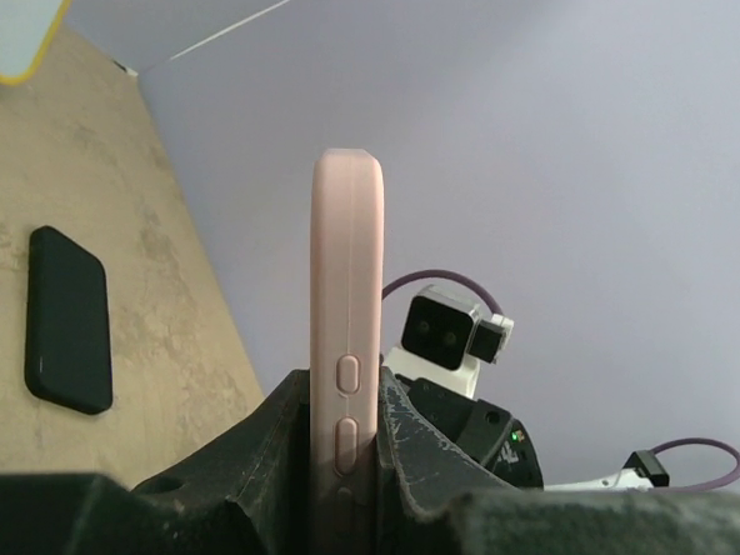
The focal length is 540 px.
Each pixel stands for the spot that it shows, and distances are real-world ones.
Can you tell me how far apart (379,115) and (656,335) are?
1.673 ft

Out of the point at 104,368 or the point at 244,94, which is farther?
the point at 244,94

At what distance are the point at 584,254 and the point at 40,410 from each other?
2.226 ft

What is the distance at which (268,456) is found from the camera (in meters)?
0.083

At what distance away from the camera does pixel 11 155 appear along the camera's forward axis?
44.6 centimetres

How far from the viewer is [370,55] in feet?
2.676

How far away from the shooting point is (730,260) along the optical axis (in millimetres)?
743

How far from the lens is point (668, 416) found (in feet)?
2.440

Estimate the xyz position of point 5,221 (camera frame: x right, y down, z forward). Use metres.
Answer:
(-0.276, -0.042, 0.403)

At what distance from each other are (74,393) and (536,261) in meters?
0.607

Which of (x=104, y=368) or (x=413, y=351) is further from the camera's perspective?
(x=104, y=368)

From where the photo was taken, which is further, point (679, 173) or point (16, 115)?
point (679, 173)

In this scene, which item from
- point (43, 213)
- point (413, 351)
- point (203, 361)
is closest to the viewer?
point (413, 351)

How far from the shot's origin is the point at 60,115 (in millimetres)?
551

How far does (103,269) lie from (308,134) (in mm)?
423

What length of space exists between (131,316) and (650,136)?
71.8 cm

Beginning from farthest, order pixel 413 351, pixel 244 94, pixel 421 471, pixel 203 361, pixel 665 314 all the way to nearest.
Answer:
1. pixel 244 94
2. pixel 665 314
3. pixel 203 361
4. pixel 413 351
5. pixel 421 471

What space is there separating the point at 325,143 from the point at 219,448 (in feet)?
2.504

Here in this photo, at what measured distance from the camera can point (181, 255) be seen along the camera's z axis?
702 mm

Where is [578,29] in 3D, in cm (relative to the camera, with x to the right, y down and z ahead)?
(30.3, -36.2, 78.5)

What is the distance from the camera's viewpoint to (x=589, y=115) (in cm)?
77.5

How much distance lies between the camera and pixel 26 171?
45.8 cm

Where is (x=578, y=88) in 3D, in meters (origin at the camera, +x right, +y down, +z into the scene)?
(0.301, -0.274, 0.779)
